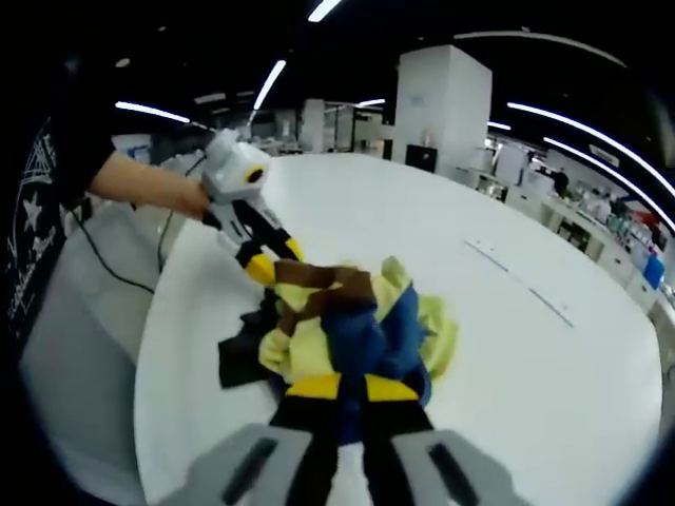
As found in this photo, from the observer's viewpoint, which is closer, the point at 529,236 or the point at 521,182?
the point at 529,236

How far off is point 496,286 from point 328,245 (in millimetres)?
290

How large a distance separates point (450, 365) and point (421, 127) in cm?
311.9

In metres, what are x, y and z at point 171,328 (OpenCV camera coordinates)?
(-0.211, 0.067, 0.198)

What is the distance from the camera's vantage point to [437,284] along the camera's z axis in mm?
299

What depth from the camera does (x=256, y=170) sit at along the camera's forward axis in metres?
0.225

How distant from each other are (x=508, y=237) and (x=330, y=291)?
1.842 feet

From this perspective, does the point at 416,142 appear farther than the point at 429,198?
Yes

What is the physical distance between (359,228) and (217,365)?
348mm

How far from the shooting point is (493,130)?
4260 mm

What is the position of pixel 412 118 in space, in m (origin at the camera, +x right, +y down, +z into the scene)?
(0.902, -2.130, 2.444)

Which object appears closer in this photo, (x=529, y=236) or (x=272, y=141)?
(x=529, y=236)

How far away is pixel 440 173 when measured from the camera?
96.68 inches

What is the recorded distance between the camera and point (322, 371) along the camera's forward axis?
12.9cm

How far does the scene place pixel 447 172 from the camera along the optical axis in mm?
2442

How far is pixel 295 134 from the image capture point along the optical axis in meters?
4.838

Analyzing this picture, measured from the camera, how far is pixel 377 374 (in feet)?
0.390
